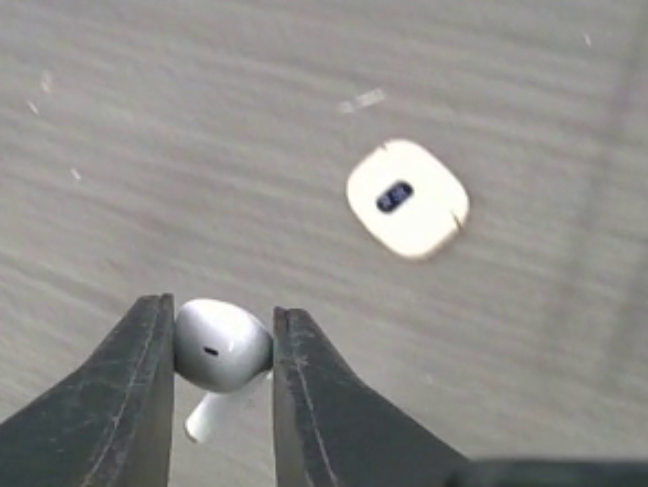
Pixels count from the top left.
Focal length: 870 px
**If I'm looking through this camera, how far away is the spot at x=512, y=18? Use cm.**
44.6

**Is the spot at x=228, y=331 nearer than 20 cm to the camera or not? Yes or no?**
yes

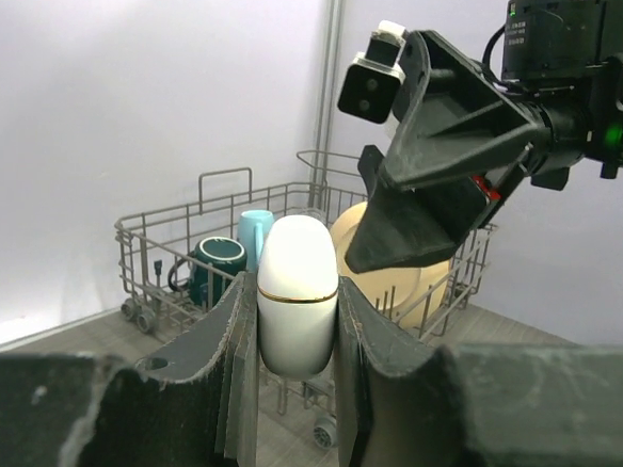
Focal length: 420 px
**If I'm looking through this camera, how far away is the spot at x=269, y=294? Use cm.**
10.5

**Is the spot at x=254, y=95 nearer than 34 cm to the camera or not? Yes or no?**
no

